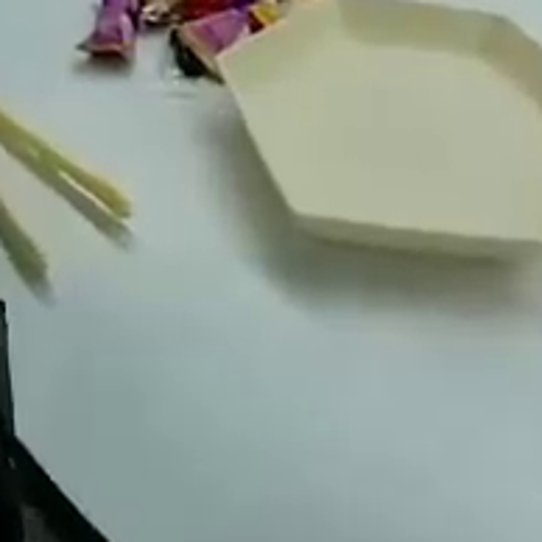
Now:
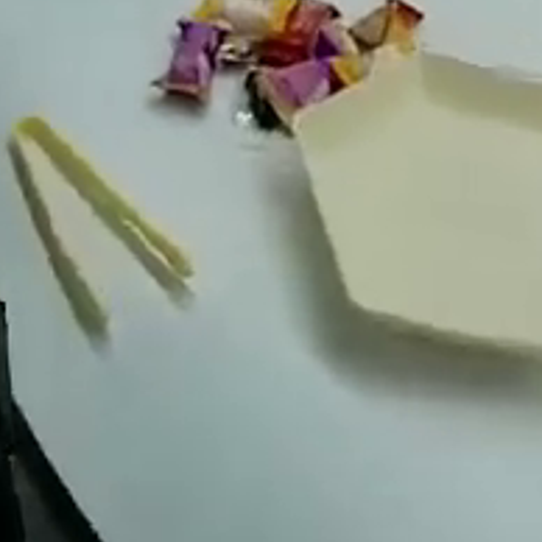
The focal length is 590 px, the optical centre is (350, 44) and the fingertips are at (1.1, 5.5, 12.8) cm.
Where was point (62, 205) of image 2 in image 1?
out of view
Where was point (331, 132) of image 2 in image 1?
[256, 69]
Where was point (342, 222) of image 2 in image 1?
[275, 145]
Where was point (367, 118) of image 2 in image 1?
[290, 54]
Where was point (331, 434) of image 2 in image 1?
[288, 351]
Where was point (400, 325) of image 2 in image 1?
[346, 232]
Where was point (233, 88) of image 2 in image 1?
[158, 47]
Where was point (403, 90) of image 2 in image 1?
[323, 27]
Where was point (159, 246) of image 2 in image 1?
[95, 191]
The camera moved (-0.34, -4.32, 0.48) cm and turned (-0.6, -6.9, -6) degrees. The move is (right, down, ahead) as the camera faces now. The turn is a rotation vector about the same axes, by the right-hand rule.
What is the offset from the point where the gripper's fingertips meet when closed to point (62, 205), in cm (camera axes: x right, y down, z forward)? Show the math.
Match in image 1: out of view, so can't triangulate
Depth ~ 27.1 cm
Right of the camera ~ -14.8 cm
Down from the camera ~ 8.3 cm
Offset = (right, down, depth) - fingertips = (-14.8, 8.3, 27.1) - (1.1, 5.5, 12.8) = (-15.9, 2.8, 14.3) cm
Between the fingers? no
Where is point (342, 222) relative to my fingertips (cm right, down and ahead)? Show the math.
Match in image 1: (275, 145)
Lens distortion: small
Corrected for the turn = (275, 145) rotated by (0.6, 6.9, 6) degrees = (337, 133)
Shift in y = 133 - 222 = -89 px
Pixels from centre = 133 - 44 = 89 px
Depth = (focal length * move down - pixels from centre * move ahead) / shift = (590 * (-4.32) - 89 * 0.48) / (-89) = (-2548.8 - 42.72) / (-89) = -2591.52 / (-89) = 29.1 cm
Right of the camera ~ -0.4 cm
Down from the camera ~ 9.0 cm
Offset = (right, down, depth) - fingertips = (-0.4, 9.0, 29.1) - (1.1, 5.5, 12.8) = (-1.5, 3.5, 16.3) cm
Between the fingers? no
